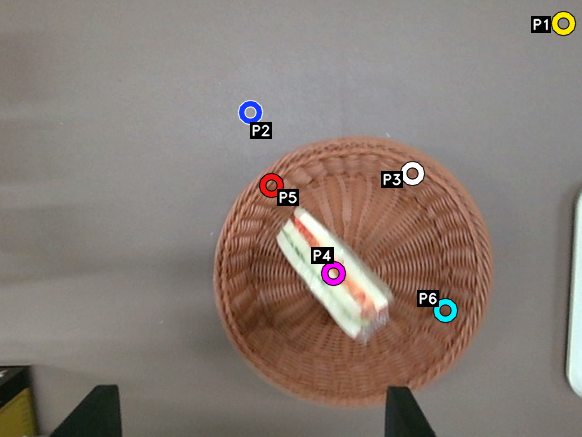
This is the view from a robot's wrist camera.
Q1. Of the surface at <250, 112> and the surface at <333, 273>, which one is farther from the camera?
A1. The surface at <250, 112> sits farther back.

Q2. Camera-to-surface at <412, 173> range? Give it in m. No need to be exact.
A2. 0.47 metres from the camera.

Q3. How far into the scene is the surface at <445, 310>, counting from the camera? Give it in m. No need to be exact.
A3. It's roughly 0.50 metres from the lens.

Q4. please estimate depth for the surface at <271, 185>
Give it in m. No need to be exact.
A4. About 0.46 metres.

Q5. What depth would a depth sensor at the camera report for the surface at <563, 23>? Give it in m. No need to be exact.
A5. Depth: 0.50 metres.

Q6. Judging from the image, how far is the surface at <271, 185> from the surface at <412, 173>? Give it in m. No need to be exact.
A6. It comes to 0.15 metres.

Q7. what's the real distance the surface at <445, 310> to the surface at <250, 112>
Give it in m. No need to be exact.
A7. Close to 0.31 metres.

